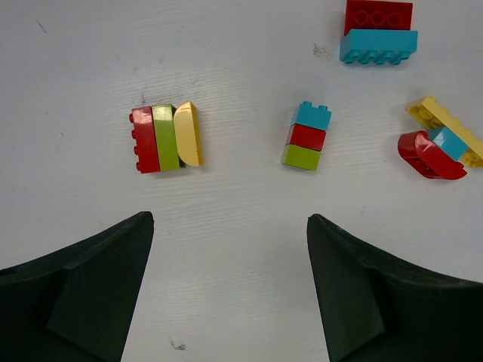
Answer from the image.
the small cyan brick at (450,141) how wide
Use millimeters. 19 millimeters, roughly.
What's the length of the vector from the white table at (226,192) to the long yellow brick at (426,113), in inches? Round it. Around 9 inches, point to point.
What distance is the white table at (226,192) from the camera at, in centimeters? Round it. 32 centimeters or so.
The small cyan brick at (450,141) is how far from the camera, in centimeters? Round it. 28 centimeters from the camera.
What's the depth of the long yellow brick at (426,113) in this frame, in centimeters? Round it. Around 29 centimeters.
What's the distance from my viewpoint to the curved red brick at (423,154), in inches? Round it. It's roughly 11 inches from the lens.
